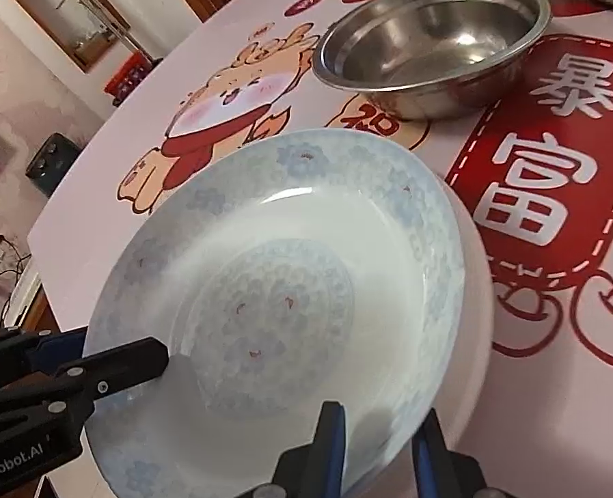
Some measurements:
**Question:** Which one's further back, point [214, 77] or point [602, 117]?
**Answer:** point [214, 77]

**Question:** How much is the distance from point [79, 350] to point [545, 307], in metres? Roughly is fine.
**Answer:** approx. 0.22 m

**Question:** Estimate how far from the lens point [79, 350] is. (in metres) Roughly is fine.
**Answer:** approx. 0.18 m

